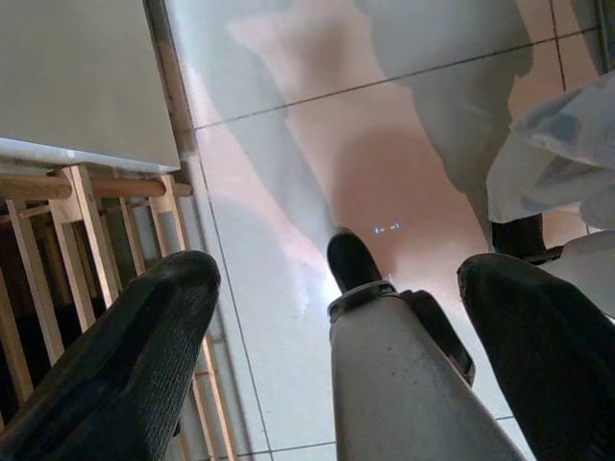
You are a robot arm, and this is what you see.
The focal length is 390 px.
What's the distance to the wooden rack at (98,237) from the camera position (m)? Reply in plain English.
About 0.375 m.
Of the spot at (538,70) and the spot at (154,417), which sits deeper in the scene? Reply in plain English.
The spot at (538,70) is more distant.
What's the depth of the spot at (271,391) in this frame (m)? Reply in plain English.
It's 0.668 m away.
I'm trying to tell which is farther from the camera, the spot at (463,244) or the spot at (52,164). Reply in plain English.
That would be the spot at (463,244).
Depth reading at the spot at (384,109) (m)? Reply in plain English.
Estimated at 0.620 m.
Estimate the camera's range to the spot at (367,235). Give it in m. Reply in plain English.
0.640 m, roughly.
